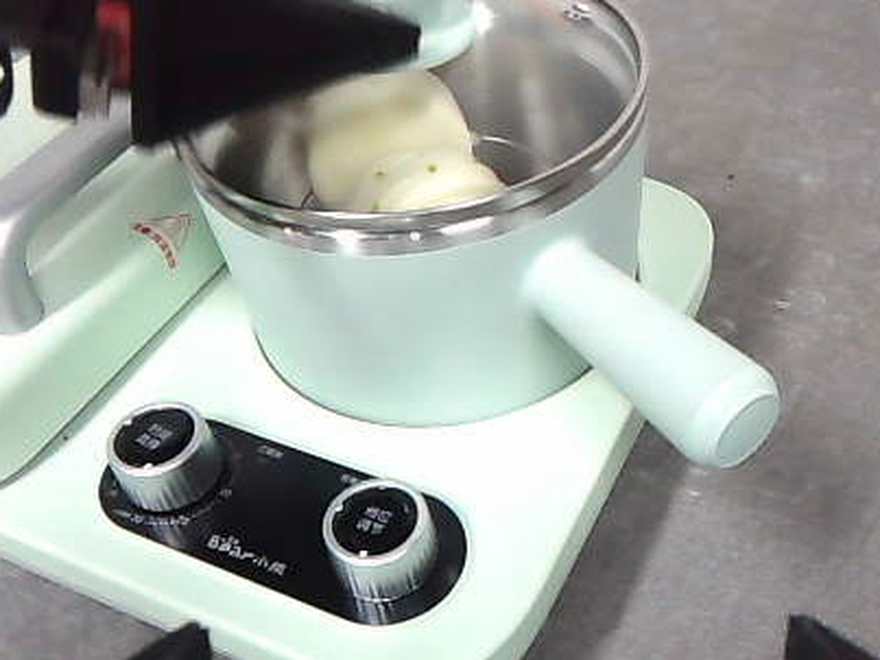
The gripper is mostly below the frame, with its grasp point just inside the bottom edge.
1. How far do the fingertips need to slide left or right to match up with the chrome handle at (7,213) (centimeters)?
left by 16.4 centimeters
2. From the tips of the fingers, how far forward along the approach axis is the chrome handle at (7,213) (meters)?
0.232 meters
